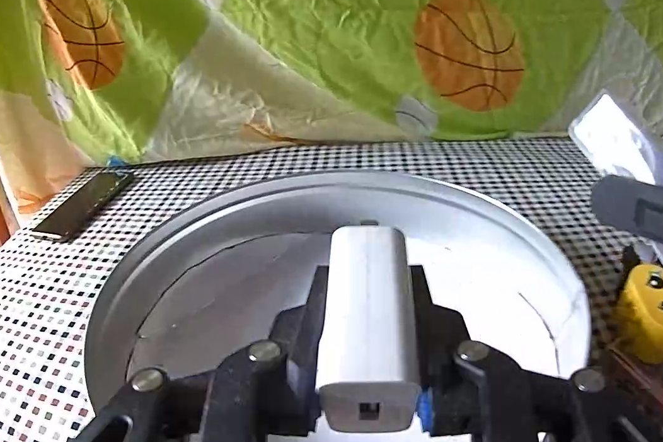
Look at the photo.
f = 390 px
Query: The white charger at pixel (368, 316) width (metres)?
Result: 0.021
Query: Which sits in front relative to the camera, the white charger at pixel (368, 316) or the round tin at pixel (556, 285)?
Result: white charger
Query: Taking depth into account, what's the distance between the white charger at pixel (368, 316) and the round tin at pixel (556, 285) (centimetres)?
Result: 15.6
